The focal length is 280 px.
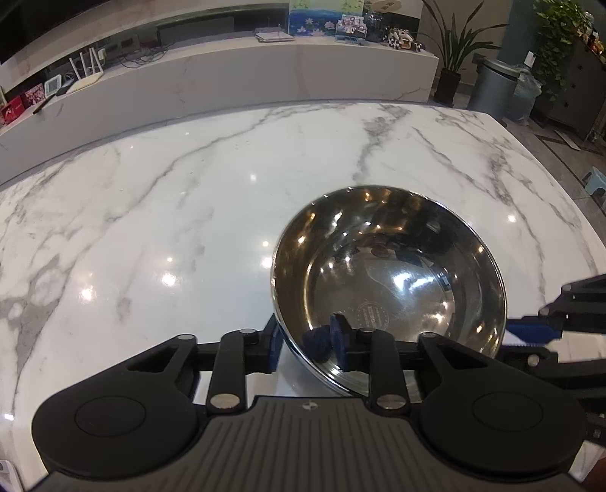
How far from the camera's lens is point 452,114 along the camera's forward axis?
428 mm

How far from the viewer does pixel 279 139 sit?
324 millimetres

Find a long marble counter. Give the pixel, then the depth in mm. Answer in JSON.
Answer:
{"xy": [227, 76], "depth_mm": 1046}

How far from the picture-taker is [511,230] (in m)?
0.26

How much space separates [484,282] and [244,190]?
22.1 cm

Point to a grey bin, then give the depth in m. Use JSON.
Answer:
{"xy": [492, 87], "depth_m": 1.171}

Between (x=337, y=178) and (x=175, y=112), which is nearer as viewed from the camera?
(x=337, y=178)

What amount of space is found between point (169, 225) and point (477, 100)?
1818 mm

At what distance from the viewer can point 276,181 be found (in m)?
0.28

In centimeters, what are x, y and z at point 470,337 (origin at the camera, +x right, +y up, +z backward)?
(8.8, -4.6, -13.0)

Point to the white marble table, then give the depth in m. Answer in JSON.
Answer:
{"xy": [152, 212], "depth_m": 0.245}

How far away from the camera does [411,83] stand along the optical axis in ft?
4.17

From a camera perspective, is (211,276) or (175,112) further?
(175,112)

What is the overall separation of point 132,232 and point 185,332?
4.73 inches

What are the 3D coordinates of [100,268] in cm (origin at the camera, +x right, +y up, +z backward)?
(-18.7, -1.4, -20.5)

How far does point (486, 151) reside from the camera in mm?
362

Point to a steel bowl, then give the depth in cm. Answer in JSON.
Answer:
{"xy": [390, 280], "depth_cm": 17.1}

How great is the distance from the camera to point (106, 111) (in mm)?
946

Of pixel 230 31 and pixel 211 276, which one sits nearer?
pixel 211 276

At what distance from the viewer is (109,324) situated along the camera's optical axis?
17.6 cm

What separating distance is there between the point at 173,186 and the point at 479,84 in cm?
178.3
